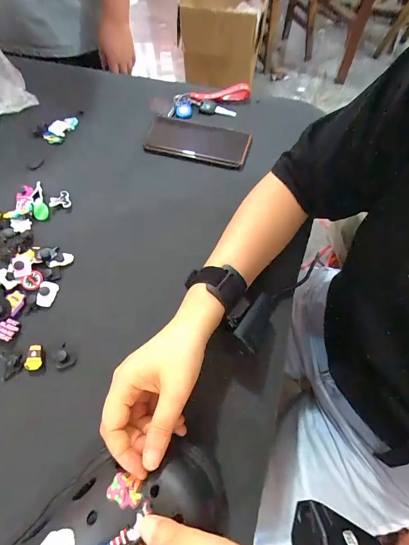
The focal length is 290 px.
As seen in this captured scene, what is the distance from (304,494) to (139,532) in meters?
0.350

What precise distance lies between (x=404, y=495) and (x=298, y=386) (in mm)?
184

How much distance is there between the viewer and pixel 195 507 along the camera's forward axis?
8.42 inches

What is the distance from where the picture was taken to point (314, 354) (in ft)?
1.528

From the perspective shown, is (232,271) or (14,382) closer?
(232,271)

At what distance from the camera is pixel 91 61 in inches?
31.84

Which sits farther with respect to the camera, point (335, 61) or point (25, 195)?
point (335, 61)

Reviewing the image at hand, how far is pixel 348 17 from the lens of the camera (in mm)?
2080

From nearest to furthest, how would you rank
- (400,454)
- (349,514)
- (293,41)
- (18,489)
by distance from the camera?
(18,489), (400,454), (349,514), (293,41)

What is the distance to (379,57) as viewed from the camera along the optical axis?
1.909 meters

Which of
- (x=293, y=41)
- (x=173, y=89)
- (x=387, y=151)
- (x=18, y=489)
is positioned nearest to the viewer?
(x=18, y=489)

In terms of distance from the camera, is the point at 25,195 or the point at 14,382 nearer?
the point at 14,382

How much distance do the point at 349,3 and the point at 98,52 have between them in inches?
84.84

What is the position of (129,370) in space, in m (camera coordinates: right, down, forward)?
(-0.061, 0.079, 0.236)

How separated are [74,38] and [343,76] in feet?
5.236

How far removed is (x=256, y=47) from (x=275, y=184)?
189.9cm

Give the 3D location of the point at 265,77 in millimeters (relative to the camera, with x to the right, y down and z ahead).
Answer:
(435, -1378, 2058)

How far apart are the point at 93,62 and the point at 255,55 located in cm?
145.9

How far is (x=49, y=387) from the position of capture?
320mm

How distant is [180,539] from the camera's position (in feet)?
0.589

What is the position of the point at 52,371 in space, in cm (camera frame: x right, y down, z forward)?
(-16.9, 11.0, 32.2)

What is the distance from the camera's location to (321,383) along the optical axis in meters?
0.449

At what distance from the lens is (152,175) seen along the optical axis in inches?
22.80
